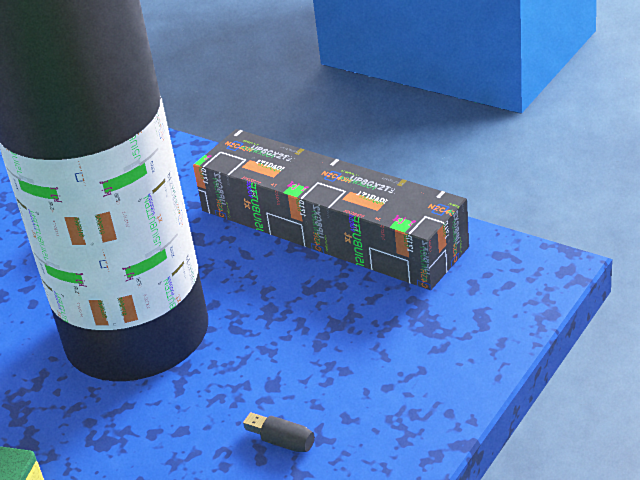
Estimate the distance from the camera to the plug located at <280, 432>.
Answer: About 67.1 centimetres.
Could you estimate how far the box located at <334, 207> is from the camera?
Answer: About 77.5 centimetres.
From the camera's viewpoint, is the point at <38, 110> closer in than the point at <351, 218>? Return a boolean.
Answer: True
